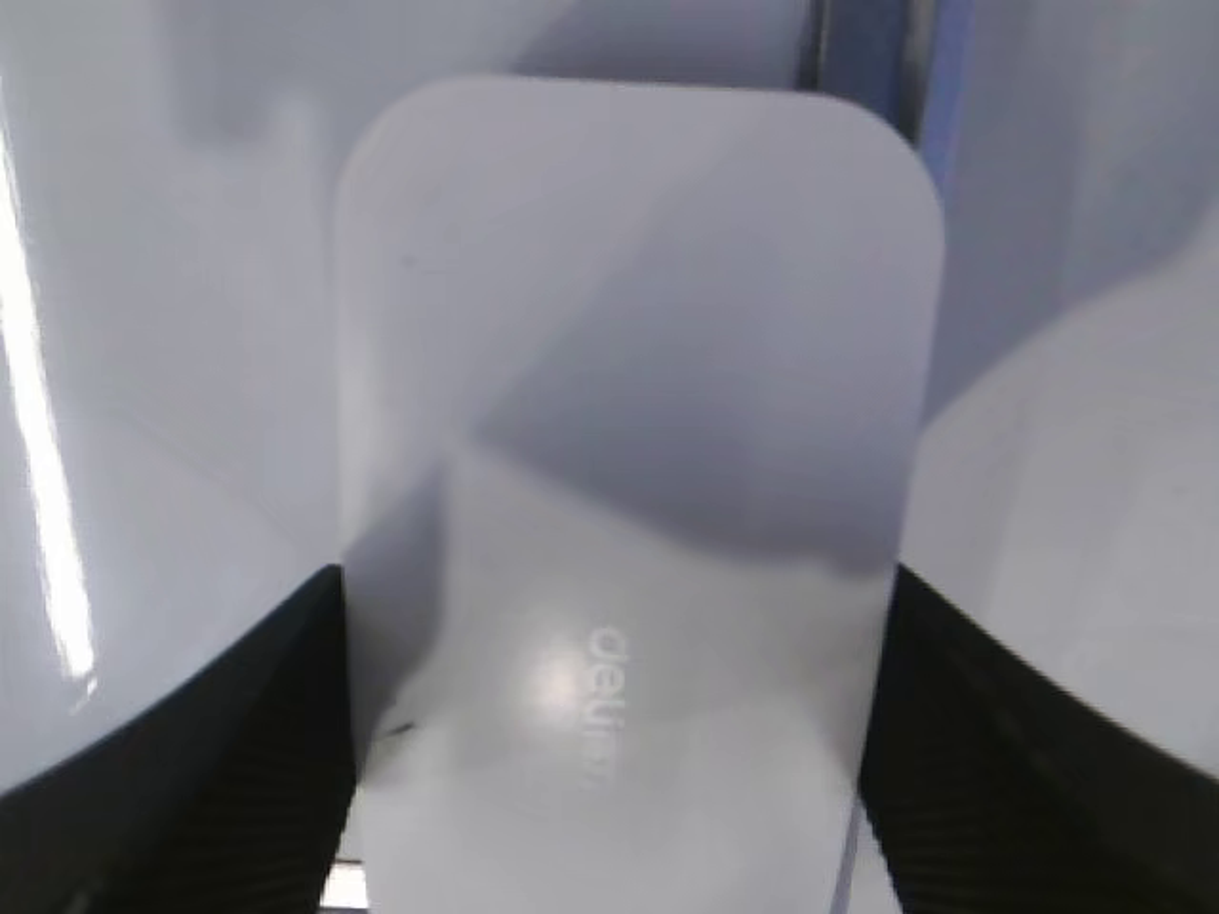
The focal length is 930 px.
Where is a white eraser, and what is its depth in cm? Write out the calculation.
Location: (629, 437)
Endpoints: (345, 496), (905, 496)
Size in pixels = 905 - 345 = 560 px
True size ≈ 6.1 cm
Distance = focal length * true size / size in pixels = 930 * 6.1 / 560 = 10.1 cm
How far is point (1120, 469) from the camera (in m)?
0.146
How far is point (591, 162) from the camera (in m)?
0.094
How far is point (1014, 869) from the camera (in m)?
0.077
